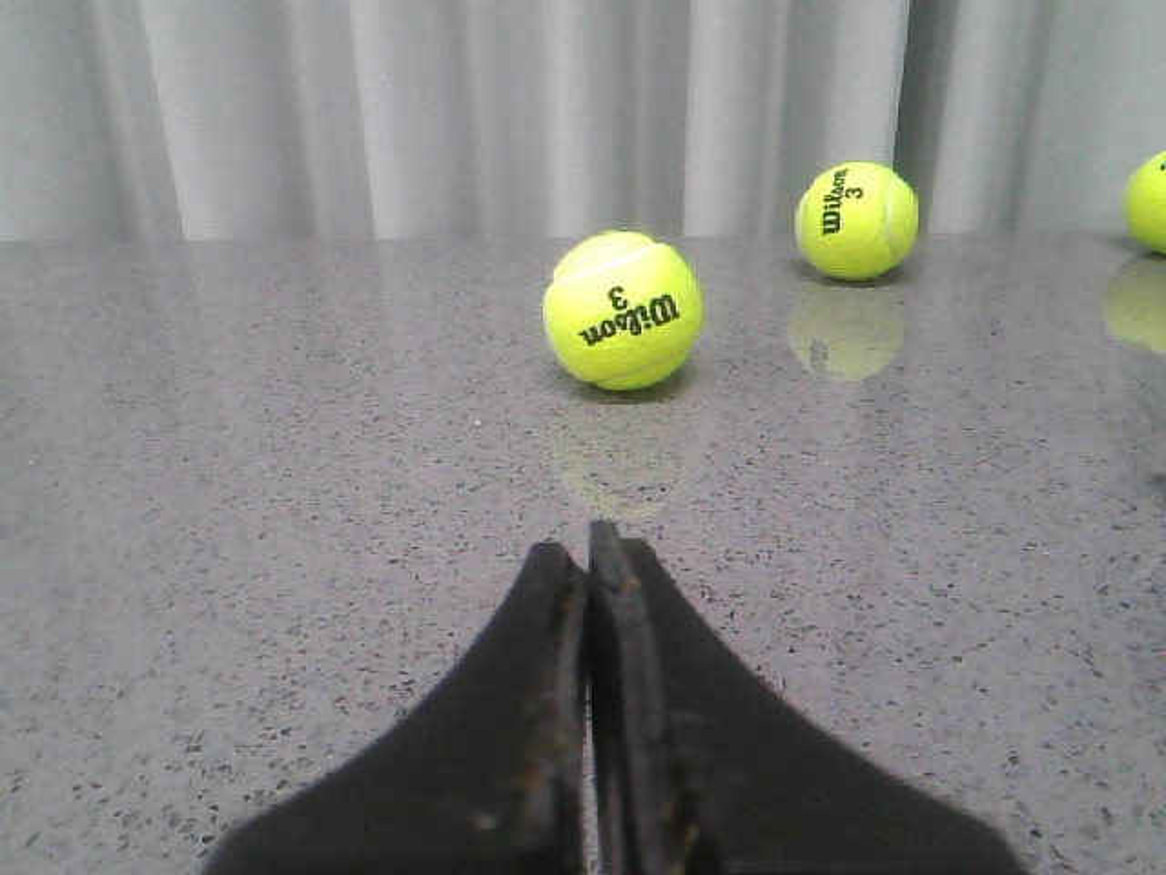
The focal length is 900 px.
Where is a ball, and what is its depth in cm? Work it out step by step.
Pixel: (857, 223)
Opposite edges: (795, 221), (917, 221)
Size in pixels = 917 - 795 = 122 px
Real size ≈ 6.6 cm
Depth = focal length * real size / size in pixels = 900 * 6.6 / 122 = 48.7 cm
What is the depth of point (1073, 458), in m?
0.322
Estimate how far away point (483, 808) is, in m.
0.057
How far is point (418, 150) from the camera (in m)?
0.637
